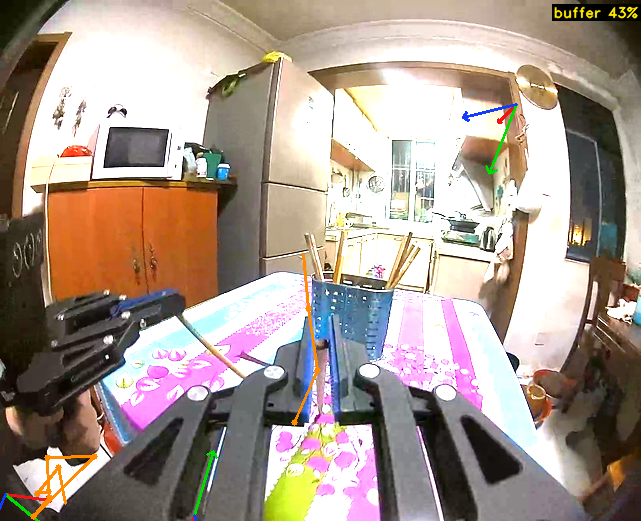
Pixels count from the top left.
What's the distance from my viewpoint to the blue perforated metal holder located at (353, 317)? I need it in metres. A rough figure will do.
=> 0.4
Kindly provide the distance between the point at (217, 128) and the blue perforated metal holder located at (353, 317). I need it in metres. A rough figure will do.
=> 1.4
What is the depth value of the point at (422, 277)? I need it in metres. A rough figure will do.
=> 3.1
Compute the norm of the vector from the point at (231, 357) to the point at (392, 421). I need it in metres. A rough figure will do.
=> 0.4
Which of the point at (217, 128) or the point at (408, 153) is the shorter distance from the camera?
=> point at (217, 128)
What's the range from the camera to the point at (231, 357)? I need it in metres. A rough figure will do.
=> 0.4
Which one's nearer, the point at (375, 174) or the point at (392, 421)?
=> point at (392, 421)
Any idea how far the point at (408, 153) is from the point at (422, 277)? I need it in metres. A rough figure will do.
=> 1.9
